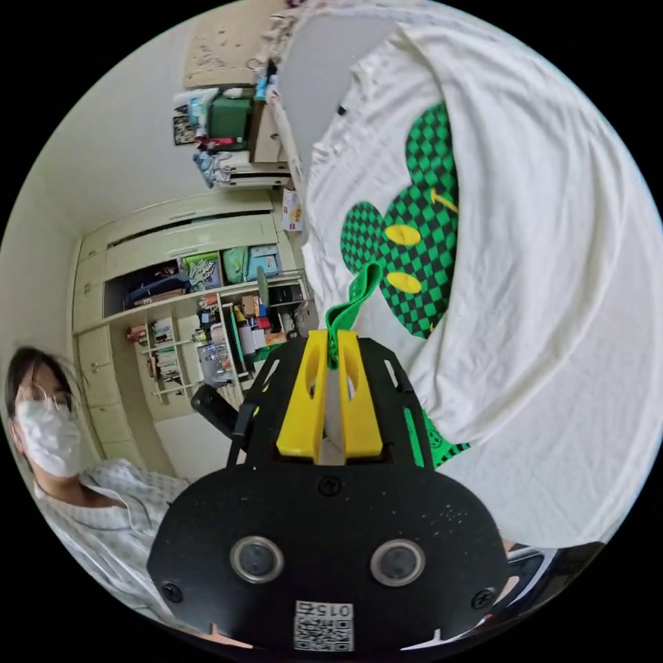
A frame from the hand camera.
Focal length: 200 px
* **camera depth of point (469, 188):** 4.7 inches
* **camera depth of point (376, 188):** 9.4 inches
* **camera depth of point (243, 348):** 82.8 inches
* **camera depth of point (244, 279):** 79.5 inches
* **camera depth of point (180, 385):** 75.8 inches
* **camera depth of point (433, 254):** 7.8 inches
